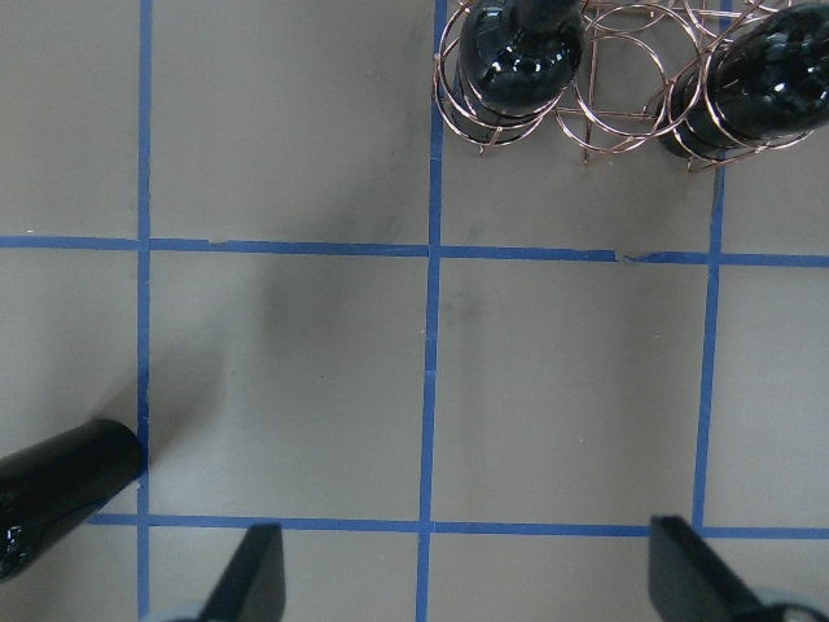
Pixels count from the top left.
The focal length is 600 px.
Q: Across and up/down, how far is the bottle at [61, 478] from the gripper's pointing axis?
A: Move 25.5 centimetres left and 7.9 centimetres down.
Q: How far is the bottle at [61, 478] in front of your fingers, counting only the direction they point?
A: 24.2 centimetres in the pointing direction.
